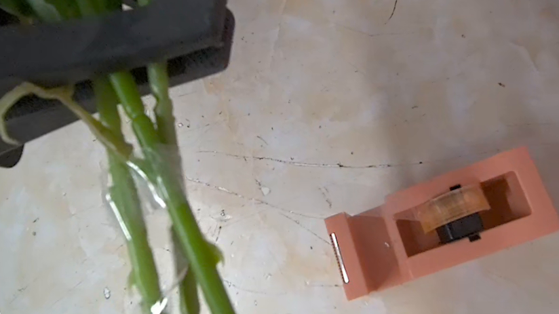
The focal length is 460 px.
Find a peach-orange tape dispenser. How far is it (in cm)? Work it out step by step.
Pixel: (483, 209)
Opposite edges: (337, 261), (543, 186)
Apparent size = √((543 - 337)² + (261 - 186)²) = 219 px
True size ≈ 11.2 cm
Depth = focal length × true size / apparent size = 460 × 11.2 / 219 = 23.5 cm
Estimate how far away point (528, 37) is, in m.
0.31
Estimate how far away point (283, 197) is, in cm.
32.8
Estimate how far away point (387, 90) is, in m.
0.32
